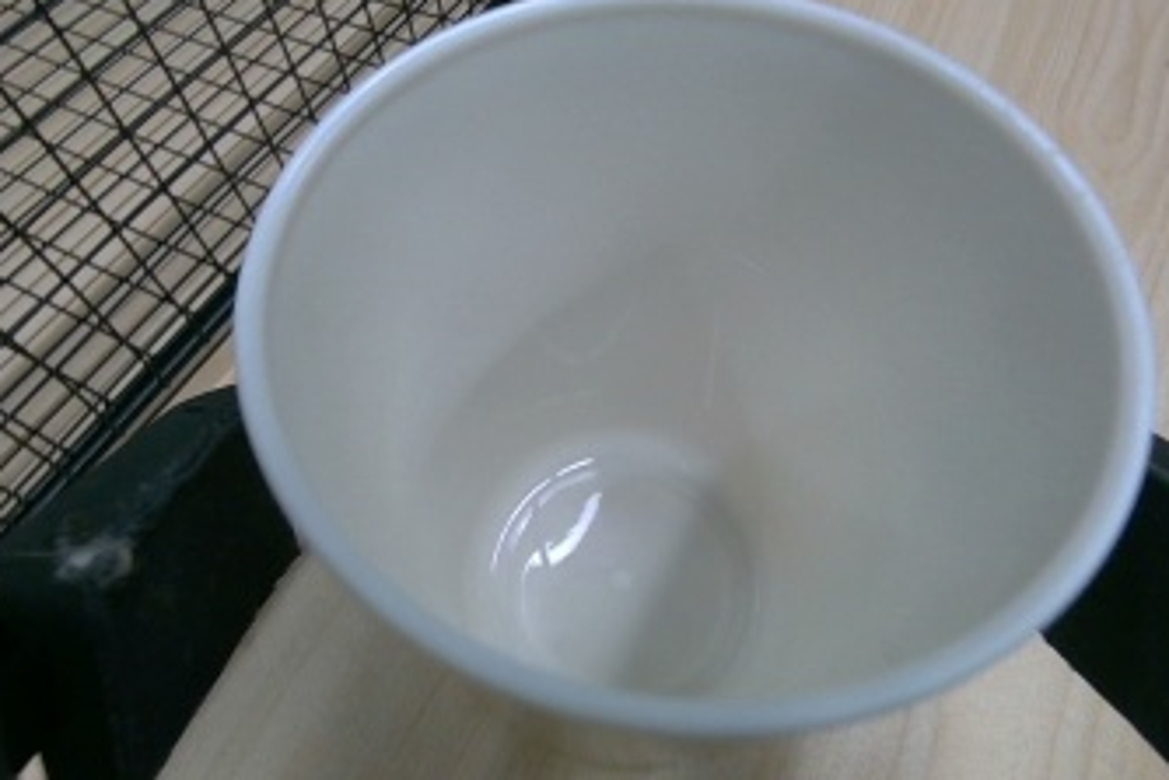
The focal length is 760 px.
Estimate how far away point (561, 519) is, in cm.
13.7
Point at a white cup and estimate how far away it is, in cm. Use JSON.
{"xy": [698, 351], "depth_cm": 12.0}
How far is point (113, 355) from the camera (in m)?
0.18
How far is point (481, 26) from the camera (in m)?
0.08
